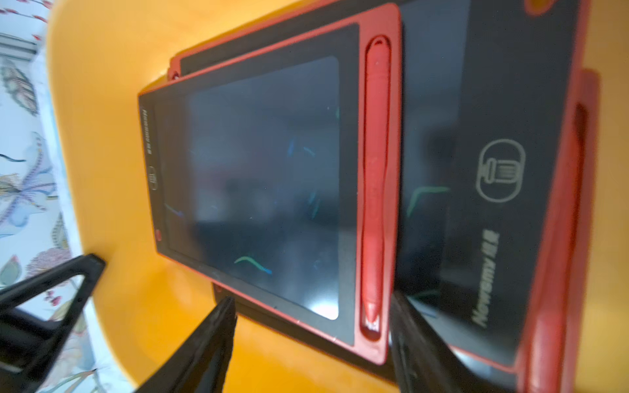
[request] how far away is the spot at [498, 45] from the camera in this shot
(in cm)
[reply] I'd estimate 7.0cm.
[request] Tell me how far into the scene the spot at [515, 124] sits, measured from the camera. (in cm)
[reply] Somewhere near 7.1cm.
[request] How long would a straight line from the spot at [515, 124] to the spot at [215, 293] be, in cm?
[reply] About 20.9cm.
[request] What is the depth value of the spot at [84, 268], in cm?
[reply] Approximately 17.1cm.
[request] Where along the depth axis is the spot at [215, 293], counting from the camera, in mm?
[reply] The depth is 184mm.
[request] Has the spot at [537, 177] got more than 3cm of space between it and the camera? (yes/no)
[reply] Yes.
